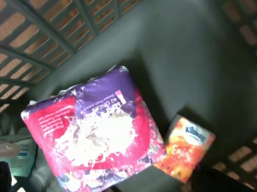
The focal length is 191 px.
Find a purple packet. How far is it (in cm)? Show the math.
Position in the image: (98, 129)
Endpoints: (46, 158), (146, 106)
Size in the image = sqrt((146 - 46)^2 + (158 - 106)^2) = 113 px
Actual size: about 12.6 cm
Depth = focal length * actual size / size in the image = 191 * 12.6 / 113 = 21.3 cm
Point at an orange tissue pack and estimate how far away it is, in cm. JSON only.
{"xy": [185, 148], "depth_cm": 23.7}
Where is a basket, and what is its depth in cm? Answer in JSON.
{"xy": [216, 58], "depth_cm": 24.4}
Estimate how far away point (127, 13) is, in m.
0.242
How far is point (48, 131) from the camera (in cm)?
20.8
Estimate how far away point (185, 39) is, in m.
0.246
